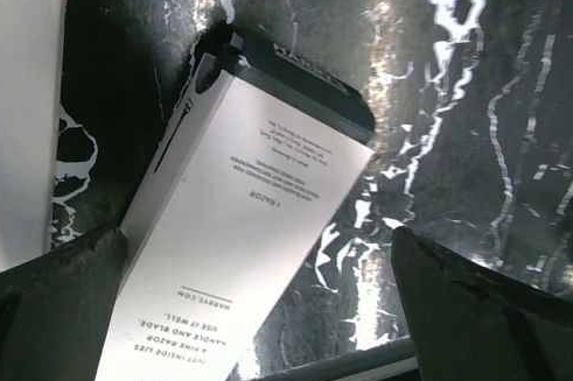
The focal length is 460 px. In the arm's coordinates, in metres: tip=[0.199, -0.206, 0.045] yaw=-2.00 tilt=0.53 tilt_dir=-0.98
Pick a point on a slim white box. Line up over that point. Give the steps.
Slim white box: pixel (260, 156)
Going straight down, the gripper lands at: (259, 235)
Gap right in the picture ≈ 0.001 m
Gap up in the picture ≈ 0.028 m
Picture right, in the arm's axes = (cos(yaw), sin(yaw)) = (cos(-2.00), sin(-2.00)) = (-0.416, -0.909)
Picture up, in the arm's axes = (-sin(yaw), cos(yaw)) = (0.909, -0.416)
Move = gap right × picture right + gap up × picture up = 0.001 × (-0.416, -0.909) + 0.028 × (0.909, -0.416) = (0.025, -0.013) m
Target = tip + move = (0.199, -0.206) + (0.025, -0.013) = (0.224, -0.219) m
Length of the move = √(0.025² + (-0.013)²) = 0.028 m
Already lined up (within 0.02 m)? 0.028 ≥ 0.02, so no
